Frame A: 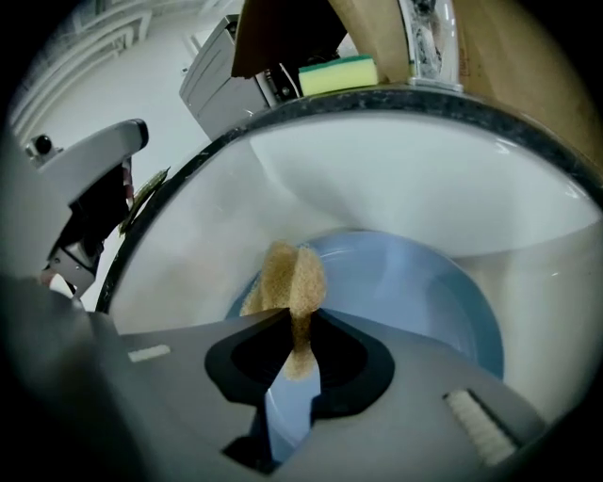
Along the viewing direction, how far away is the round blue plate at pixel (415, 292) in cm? 12.1cm.
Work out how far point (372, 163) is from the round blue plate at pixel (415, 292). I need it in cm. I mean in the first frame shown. 13.4cm.
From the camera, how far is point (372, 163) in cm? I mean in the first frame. 10.6cm.
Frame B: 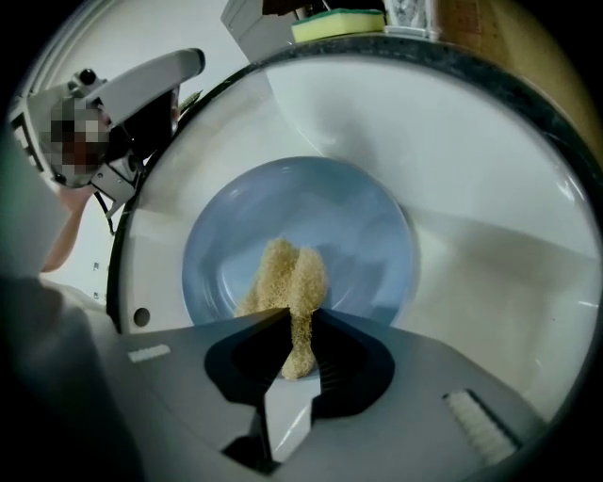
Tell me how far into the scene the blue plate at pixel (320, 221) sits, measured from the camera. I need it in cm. 17.9cm.
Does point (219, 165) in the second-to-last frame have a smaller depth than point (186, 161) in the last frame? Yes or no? Yes.
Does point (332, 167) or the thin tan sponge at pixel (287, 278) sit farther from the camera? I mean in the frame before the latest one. Point (332, 167).
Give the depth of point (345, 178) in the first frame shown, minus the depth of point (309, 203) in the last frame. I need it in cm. -5.1cm.
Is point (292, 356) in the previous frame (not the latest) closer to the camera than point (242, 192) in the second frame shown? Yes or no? Yes.
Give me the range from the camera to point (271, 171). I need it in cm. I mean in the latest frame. 18.9cm.
